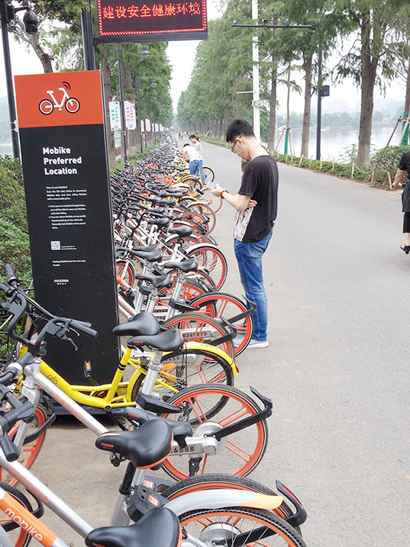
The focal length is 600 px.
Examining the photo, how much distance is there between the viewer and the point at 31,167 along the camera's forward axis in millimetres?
4099

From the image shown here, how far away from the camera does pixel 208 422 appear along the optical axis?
3446 millimetres

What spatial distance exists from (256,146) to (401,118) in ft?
42.8

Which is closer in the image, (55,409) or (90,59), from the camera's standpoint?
(55,409)

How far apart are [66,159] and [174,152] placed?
30.5 metres

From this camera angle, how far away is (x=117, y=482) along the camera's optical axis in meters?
3.64

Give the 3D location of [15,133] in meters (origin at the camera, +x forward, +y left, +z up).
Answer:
(9.89, 3.17, 2.36)

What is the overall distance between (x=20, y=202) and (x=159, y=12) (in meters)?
3.36

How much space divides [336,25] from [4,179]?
1694 cm

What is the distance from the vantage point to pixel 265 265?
9.35 metres

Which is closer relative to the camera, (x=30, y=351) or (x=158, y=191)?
(x=30, y=351)

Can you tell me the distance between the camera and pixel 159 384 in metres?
3.96

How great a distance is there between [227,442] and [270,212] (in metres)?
2.43

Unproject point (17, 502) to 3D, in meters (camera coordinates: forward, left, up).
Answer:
(2.16, 0.68, -0.83)

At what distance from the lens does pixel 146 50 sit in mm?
23757

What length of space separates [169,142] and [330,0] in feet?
138

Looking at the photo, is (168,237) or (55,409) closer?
(55,409)

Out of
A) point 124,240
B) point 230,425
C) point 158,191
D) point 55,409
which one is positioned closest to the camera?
point 230,425

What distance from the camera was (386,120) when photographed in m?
69.2

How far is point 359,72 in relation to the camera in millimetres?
22150

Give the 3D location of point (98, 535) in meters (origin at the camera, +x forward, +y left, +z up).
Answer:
(1.87, 0.33, -0.82)

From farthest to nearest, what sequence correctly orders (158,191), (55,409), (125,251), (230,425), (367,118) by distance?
(367,118), (158,191), (125,251), (55,409), (230,425)

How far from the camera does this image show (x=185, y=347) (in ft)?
12.8
